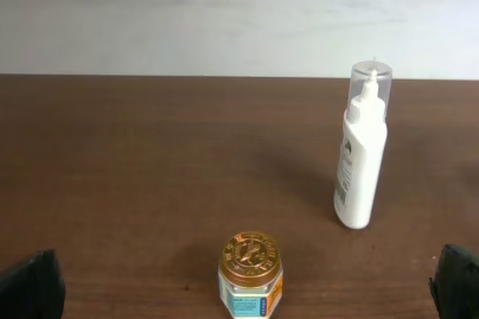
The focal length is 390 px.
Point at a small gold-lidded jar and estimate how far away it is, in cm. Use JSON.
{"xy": [249, 273], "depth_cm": 24.7}
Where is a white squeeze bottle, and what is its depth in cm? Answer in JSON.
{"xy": [365, 132], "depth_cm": 29.6}
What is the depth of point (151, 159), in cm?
43.8
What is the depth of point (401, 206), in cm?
36.7
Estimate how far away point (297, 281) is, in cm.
29.5
